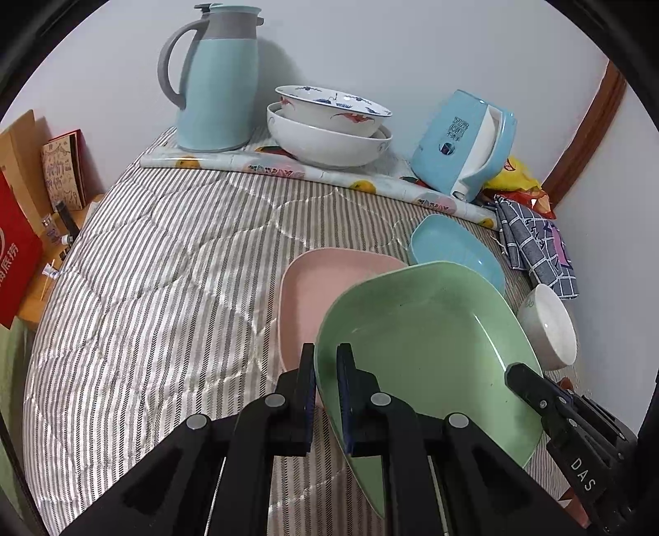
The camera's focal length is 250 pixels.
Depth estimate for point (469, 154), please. 32.6 cm.
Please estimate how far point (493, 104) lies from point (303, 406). 45.4 cm.
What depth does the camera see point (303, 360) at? 10.2 cm.
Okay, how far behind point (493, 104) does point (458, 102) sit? 4.8 cm.
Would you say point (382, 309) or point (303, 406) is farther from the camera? Point (382, 309).
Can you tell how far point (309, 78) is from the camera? 34.4 cm.
